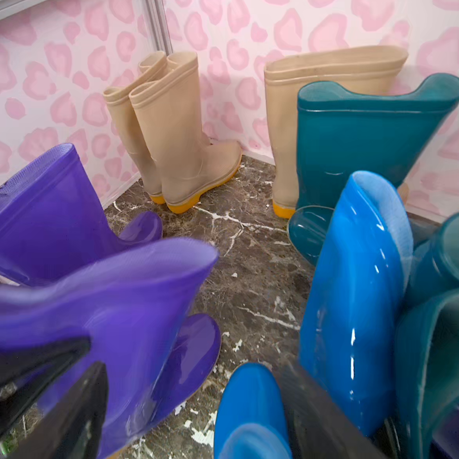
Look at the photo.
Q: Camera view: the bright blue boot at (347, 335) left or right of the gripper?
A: Right.
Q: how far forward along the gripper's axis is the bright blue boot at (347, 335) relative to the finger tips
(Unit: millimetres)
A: 83 mm.
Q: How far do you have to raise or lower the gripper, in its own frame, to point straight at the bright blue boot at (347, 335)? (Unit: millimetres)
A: 72 mm down.
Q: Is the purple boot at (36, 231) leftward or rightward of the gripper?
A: Left.
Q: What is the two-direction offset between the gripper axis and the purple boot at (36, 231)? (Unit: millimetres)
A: 189 mm left, 60 mm down.
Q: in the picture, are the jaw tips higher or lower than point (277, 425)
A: Higher.
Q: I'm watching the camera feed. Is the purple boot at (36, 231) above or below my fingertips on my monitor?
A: Above.
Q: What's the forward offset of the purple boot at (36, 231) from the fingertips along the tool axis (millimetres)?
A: 216 mm.
